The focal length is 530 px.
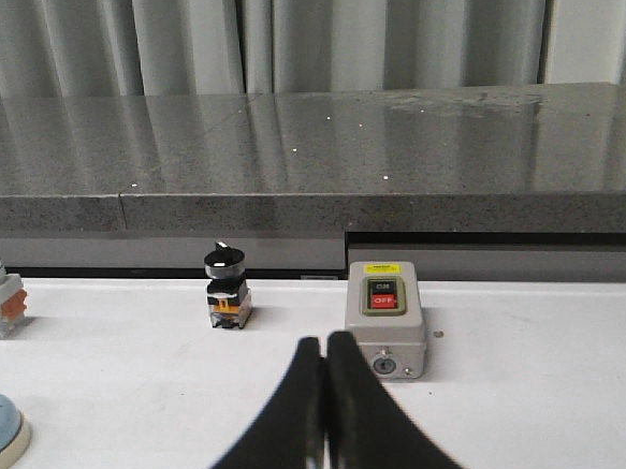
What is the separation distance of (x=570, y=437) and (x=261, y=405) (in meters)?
0.20

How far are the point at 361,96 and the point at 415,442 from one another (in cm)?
95.7

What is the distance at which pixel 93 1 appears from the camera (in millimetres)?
1077

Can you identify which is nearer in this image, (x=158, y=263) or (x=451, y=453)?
(x=451, y=453)

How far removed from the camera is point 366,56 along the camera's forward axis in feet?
3.45

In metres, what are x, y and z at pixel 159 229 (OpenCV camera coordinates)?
(-0.153, -0.005, 0.531)

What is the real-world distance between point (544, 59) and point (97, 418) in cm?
96.4

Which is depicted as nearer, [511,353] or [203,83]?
[511,353]

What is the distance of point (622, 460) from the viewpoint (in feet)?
1.05

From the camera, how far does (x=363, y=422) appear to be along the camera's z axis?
0.08m

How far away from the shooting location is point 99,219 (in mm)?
534

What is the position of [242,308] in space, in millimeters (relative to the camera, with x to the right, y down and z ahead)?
(-62, 65, 462)

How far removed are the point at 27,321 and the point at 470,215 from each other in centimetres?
42.1

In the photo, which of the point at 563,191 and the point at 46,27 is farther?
the point at 46,27

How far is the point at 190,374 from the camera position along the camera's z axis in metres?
0.42

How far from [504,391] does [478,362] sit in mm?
34

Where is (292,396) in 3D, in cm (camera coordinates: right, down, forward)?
(-0.3, 2.6, 8.6)

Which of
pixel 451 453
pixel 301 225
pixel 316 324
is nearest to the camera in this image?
pixel 451 453

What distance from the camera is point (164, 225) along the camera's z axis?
0.53m

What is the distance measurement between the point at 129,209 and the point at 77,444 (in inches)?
9.33

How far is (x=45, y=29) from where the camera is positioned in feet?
3.64

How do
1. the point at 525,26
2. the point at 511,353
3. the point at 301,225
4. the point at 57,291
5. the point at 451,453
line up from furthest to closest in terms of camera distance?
the point at 525,26 → the point at 57,291 → the point at 301,225 → the point at 511,353 → the point at 451,453

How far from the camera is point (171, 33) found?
3.532ft
